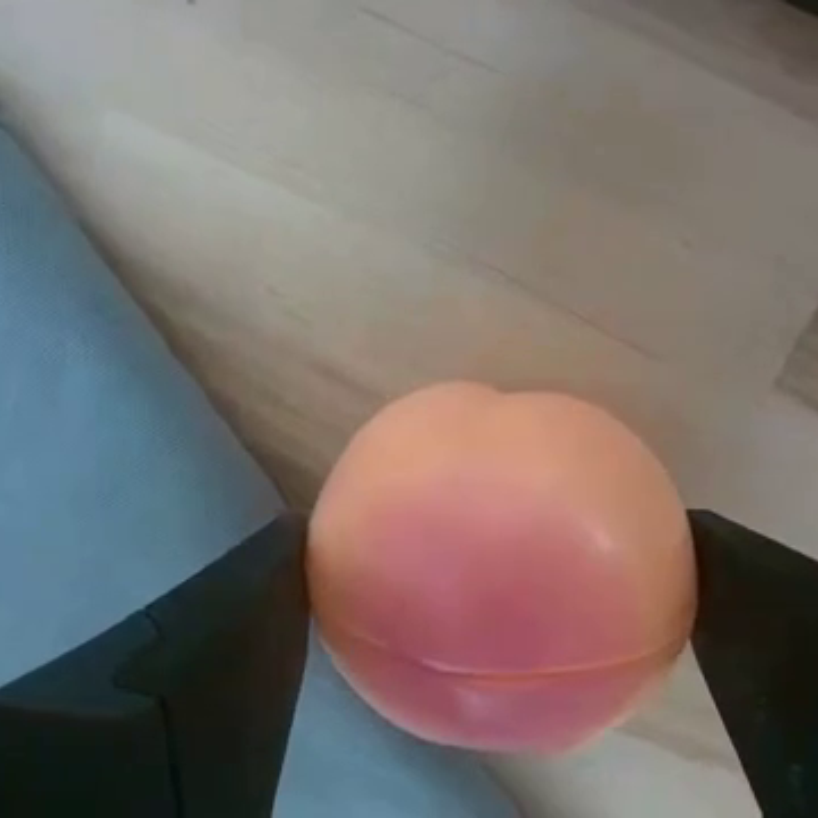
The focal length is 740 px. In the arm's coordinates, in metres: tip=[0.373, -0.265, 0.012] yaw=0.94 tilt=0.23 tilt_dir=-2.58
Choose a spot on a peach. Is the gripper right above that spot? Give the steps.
Peach: pixel (503, 571)
Going straight down, the gripper lands at: (496, 536)
Offset right in the picture: about 0.004 m
Offset up in the picture: about 0.007 m (as if seen from straight overhead; perspective puts the point's pixel below the landing spot)
Picture right, in the arm's axes = (cos(yaw), sin(yaw)) = (cos(0.94), sin(0.94)) = (0.590, 0.808)
Picture up, in the arm's axes = (-sin(yaw), cos(yaw)) = (-0.808, 0.590)
Move = offset right * picture right + offset up * picture up = 0.004 * (0.590, 0.808) + 0.007 * (-0.808, 0.590) = (-0.003, 0.007) m
Goal = tip + move = (0.373, -0.265) + (-0.003, 0.007) = (0.370, -0.258) m
Distance to move = sqrt((-0.003)^2 + 0.007^2) = 0.008 m
Lined up (within 0.02 m)? 0.008 < 0.02, so yes
